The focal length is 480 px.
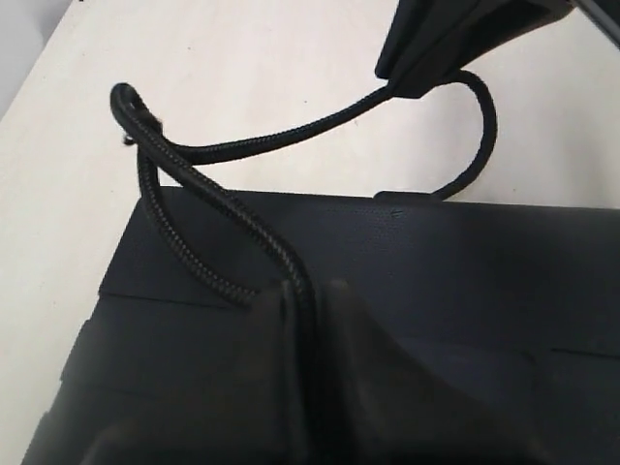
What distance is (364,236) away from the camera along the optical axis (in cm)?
19.8

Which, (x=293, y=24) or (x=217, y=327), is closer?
(x=217, y=327)

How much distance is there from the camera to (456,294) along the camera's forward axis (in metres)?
0.178

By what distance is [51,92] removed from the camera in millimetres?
410

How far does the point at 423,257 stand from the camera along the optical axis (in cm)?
18.8

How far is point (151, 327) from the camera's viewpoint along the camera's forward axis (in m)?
0.195

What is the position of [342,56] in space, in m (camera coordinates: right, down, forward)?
(0.025, -0.112, 0.349)

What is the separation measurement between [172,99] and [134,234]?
0.176m

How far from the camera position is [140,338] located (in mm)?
194

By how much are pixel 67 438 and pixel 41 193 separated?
0.218 metres

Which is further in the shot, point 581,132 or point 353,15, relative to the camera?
point 353,15

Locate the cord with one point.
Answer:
(224, 207)

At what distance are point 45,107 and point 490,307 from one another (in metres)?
0.384

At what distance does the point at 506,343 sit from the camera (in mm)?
166

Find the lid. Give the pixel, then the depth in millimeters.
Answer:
(465, 263), 184 millimeters

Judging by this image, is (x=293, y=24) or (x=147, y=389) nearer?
(x=147, y=389)

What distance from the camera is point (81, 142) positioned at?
364 millimetres

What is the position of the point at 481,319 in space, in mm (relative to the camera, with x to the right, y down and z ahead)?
(62, 39, 171)

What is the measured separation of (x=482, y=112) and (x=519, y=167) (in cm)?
4.2
